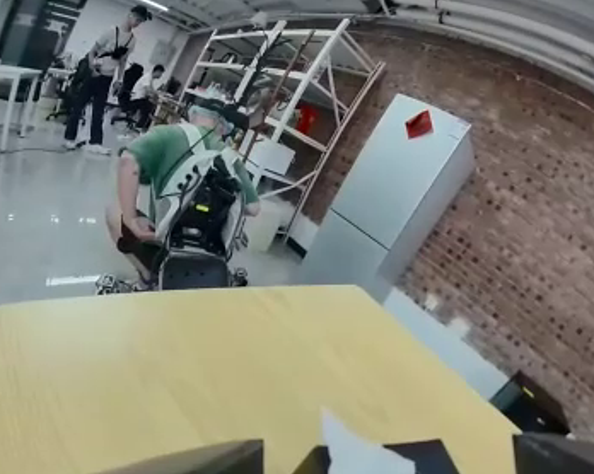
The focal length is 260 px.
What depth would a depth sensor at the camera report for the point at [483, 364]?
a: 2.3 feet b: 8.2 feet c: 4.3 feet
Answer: c
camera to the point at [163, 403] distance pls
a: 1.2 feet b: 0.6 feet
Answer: b
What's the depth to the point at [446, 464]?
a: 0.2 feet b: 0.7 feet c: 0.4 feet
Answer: c
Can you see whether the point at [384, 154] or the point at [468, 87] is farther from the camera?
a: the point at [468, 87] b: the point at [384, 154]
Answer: a
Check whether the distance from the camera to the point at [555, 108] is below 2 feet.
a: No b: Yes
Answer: a
